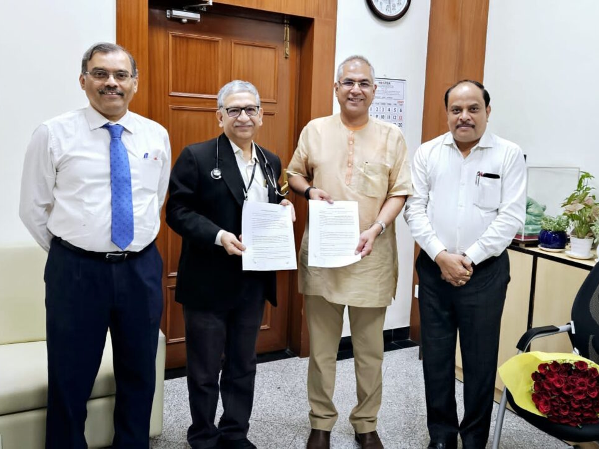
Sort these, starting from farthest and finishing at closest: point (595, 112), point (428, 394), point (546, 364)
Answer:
point (595, 112)
point (428, 394)
point (546, 364)

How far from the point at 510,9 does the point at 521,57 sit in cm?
33

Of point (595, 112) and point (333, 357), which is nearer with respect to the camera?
point (333, 357)

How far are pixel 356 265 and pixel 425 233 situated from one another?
0.32 m

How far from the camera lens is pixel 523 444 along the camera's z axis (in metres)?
2.66

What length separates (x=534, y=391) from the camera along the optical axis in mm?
2039

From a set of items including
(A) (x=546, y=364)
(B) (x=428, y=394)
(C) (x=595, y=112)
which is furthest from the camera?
(C) (x=595, y=112)

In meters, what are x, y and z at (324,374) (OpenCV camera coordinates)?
(0.11, 0.66, 2.51)

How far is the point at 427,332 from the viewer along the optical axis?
2.43 metres

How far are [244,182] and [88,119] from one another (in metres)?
0.60

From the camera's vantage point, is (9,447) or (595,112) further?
(595,112)

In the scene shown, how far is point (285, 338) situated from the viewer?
3.70 meters

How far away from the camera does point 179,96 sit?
313cm

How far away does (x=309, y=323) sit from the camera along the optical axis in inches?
99.6

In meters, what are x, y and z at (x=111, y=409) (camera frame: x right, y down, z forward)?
(-0.77, 0.76, 2.34)

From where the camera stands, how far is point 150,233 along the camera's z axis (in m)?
2.03

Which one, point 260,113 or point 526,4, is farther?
point 526,4

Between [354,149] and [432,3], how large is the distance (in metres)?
1.81

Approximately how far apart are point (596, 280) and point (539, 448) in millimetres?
912

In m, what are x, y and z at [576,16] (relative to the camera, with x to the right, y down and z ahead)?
(1.51, -1.13, 3.11)

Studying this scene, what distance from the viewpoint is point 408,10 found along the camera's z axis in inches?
143

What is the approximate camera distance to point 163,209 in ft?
10.3

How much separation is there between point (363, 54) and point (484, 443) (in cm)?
231
